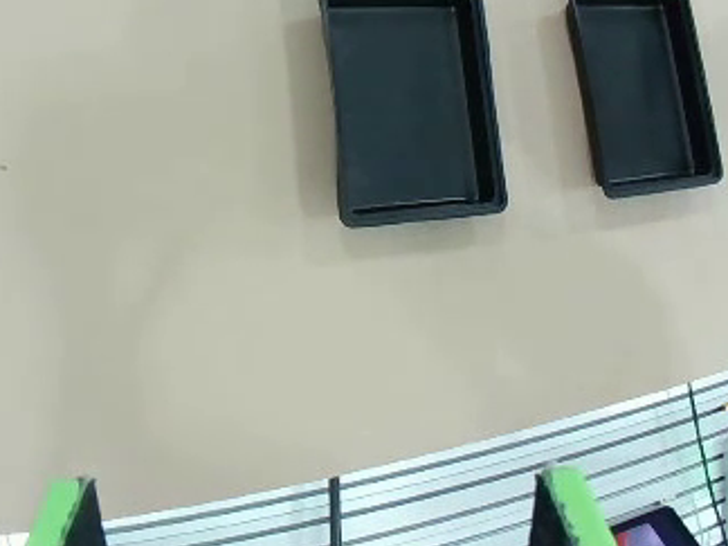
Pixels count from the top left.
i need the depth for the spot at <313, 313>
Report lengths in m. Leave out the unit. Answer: 0.624
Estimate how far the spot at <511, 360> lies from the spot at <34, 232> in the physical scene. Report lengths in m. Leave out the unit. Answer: 0.397
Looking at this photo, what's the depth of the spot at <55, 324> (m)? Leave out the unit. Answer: 0.567
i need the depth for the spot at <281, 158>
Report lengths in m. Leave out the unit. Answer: 0.615
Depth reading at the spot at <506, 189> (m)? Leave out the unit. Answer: 0.637
